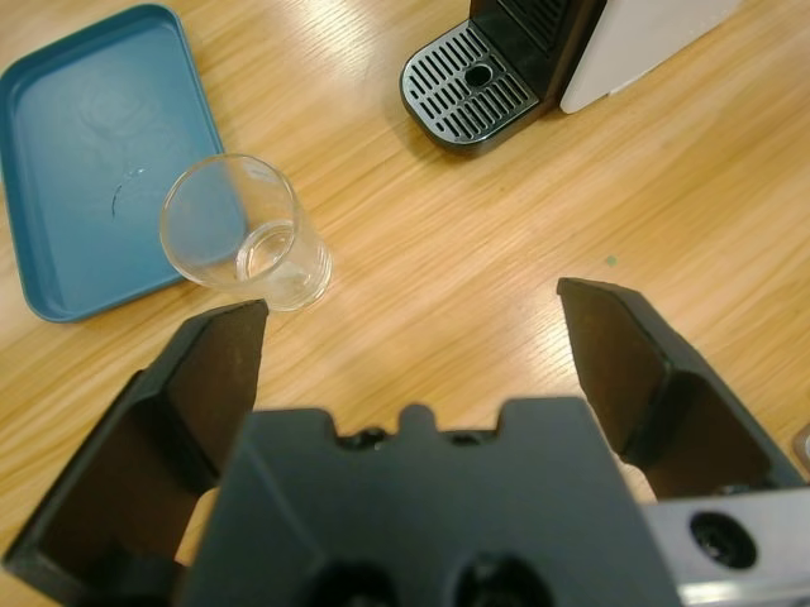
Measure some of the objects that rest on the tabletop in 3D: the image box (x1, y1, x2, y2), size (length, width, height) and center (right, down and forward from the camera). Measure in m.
- clear glass cup: [159, 154, 332, 311], [0.081, 0.077, 0.080], [-0.087, -0.042, 0.240] m

